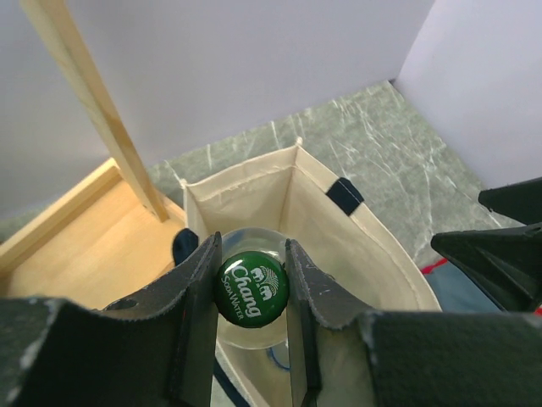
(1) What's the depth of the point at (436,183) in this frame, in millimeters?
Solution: Approximately 684 millimeters.
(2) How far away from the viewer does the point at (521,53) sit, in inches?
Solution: Roughly 22.2 inches.
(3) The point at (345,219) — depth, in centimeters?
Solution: It's about 37.4 centimeters away.
